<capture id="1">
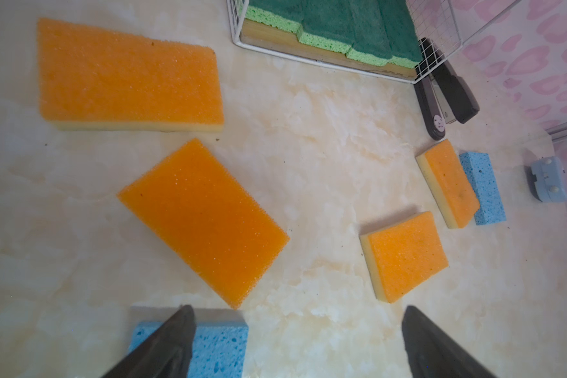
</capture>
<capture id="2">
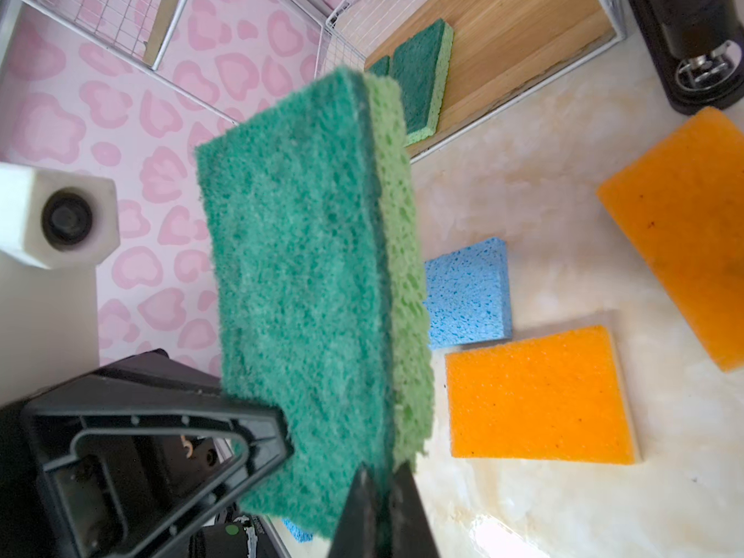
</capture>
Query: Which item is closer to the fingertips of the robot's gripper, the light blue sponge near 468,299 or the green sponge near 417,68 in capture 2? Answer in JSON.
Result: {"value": "light blue sponge"}
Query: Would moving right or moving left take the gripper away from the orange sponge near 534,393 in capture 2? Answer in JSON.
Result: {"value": "left"}
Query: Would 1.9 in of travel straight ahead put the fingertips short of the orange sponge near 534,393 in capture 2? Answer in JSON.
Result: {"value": true}
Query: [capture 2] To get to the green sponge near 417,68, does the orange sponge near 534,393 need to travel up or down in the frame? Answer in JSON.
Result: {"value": "up"}
